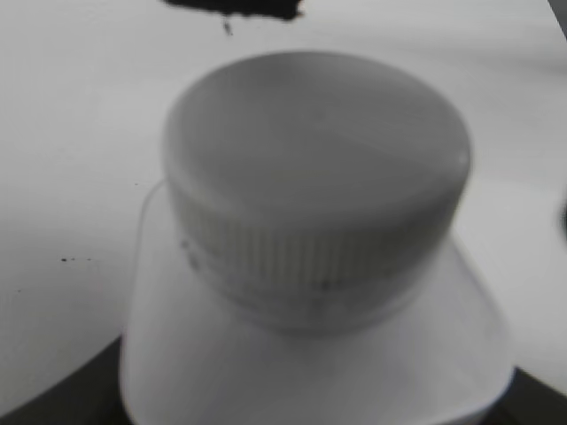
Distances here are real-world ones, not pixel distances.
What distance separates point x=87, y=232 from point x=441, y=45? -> 0.293 meters
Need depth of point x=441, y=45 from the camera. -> 0.339 meters
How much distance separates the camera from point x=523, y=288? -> 0.185 meters
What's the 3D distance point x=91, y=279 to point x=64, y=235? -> 0.022 meters
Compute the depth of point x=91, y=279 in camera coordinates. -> 0.152 meters
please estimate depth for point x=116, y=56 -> 0.245 meters
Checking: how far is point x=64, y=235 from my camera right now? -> 0.161 meters
